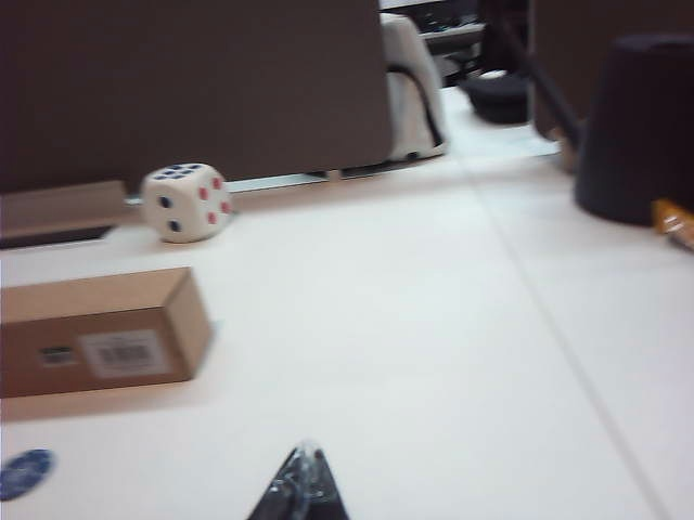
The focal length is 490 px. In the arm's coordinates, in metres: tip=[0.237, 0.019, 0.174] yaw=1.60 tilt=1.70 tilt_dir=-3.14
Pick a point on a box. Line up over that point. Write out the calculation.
Box: at (103, 330)
Spot straight below the gripper: below the image
Gap right in the image ≈ -0.194 m
Gap up in the image ≈ 0.234 m
Image right, in the arm's axes = (cos(yaw), sin(yaw)) = (cos(1.60), sin(1.60)) = (-0.029, 1.000)
Image up, in the arm's axes = (-sin(yaw), cos(yaw)) = (-1.000, -0.029)
Move = gap right × image right + gap up × image up = -0.194 × (-0.029, 1.000) + 0.234 × (-1.000, -0.029) = (-0.228, -0.201) m
Target = tip + move = (0.237, 0.019) + (-0.228, -0.201) = (0.009, -0.182) m
Distance to move = √((-0.228)² + (-0.201)²) = 0.304 m
Lined up before moving (within 0.02 m)? 0.304 ≥ 0.02, so no
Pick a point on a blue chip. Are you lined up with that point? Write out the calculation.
Blue chip: at (24, 472)
Spot straight below the gripper: below the image
Gap right in the image ≈ -0.232 m
Gap up in the image ≈ 0.158 m
Image right, in the arm's axes = (cos(yaw), sin(yaw)) = (cos(1.60), sin(1.60)) = (-0.029, 1.000)
Image up, in the arm's axes = (-sin(yaw), cos(yaw)) = (-1.000, -0.029)
Move = gap right × image right + gap up × image up = -0.232 × (-0.029, 1.000) + 0.158 × (-1.000, -0.029) = (-0.151, -0.237) m
Target = tip + move = (0.237, 0.019) + (-0.151, -0.237) = (0.086, -0.218) m
Distance to move = √((-0.151)² + (-0.237)²) = 0.281 m
Lined up (within 0.02 m)? 0.281 ≥ 0.02, so no
